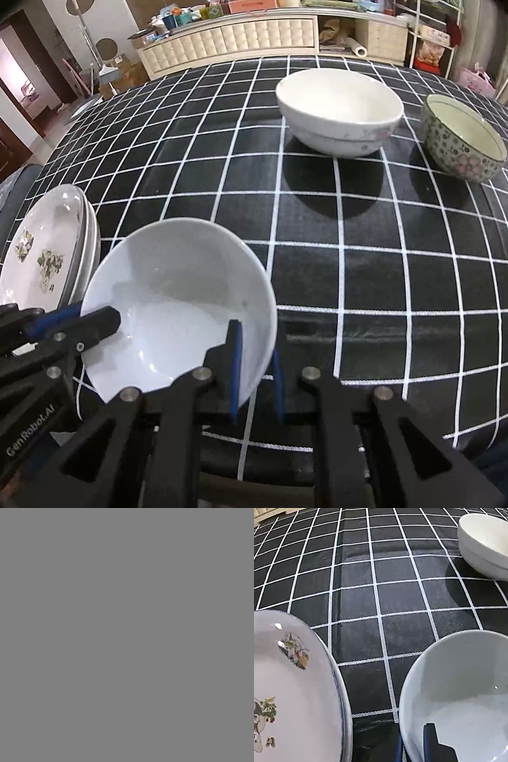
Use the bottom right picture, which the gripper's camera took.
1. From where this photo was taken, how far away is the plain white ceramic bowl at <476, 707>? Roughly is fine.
14 cm.
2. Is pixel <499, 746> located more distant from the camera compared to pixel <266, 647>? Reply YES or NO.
NO.
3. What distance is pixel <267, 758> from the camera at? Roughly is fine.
12 cm.
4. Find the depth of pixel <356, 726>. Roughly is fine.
15 cm.
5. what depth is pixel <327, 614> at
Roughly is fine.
21 cm.
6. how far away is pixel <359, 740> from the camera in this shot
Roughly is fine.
14 cm.
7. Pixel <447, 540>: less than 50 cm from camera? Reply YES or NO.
YES.
